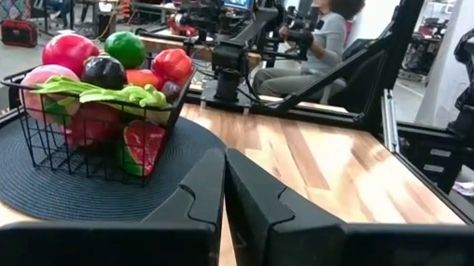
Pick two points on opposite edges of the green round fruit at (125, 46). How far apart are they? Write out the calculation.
True size: about 6.6 cm
Edges: (111, 35), (143, 61)
Size in pixels = sqrt((143 - 111)^2 + (61 - 35)^2) = 41 px
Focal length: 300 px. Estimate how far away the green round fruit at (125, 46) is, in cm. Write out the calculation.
Distance = focal length * true size / size in pixels = 300 * 6.6 / 41 = 48.3 cm
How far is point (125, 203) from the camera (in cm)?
37.1
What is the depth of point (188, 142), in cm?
54.9
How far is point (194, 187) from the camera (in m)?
0.074
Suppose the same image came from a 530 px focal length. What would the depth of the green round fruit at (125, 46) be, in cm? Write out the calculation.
Distance = focal length * true size / size in pixels = 530 * 6.6 / 41 = 85.3 cm
